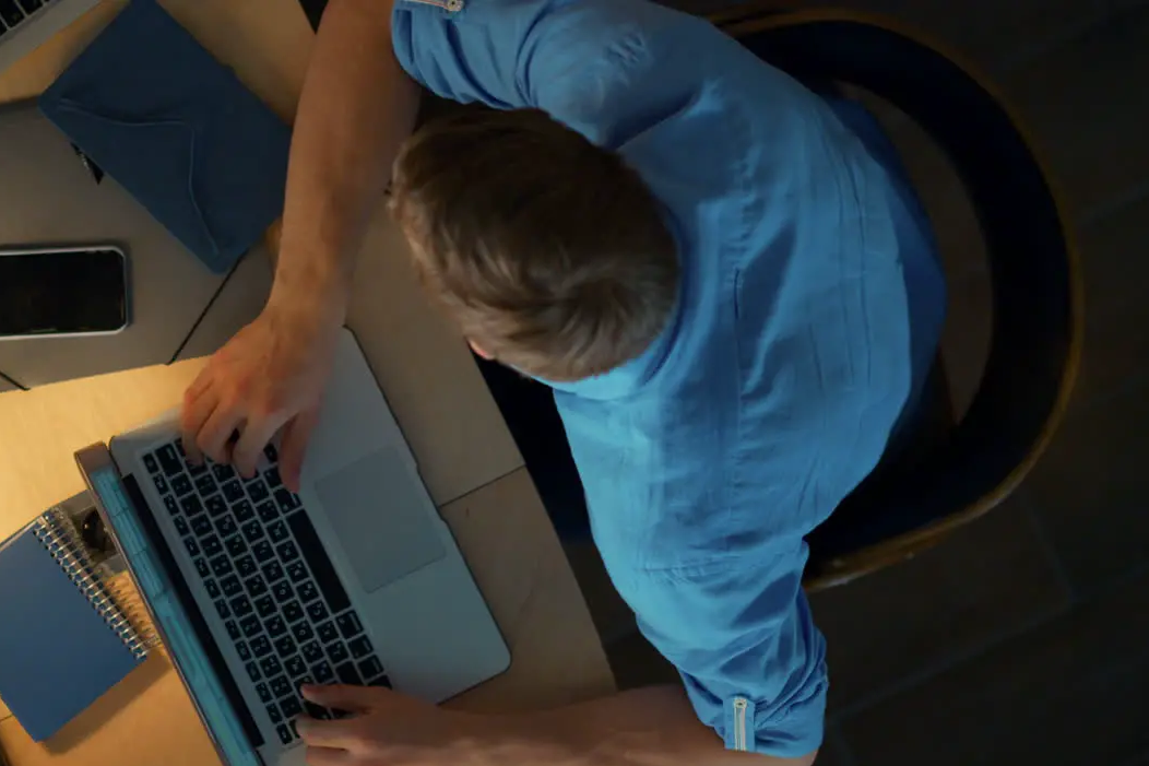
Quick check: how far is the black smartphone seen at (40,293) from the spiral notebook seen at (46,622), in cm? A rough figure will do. 28 cm
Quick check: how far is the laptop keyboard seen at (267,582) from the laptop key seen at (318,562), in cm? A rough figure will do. 5 cm
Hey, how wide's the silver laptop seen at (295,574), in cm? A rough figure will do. 33 cm
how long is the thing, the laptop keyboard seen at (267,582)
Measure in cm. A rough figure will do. 27 cm
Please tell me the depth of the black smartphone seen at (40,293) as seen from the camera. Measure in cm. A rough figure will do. 106 cm
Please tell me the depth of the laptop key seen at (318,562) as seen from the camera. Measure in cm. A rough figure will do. 104 cm
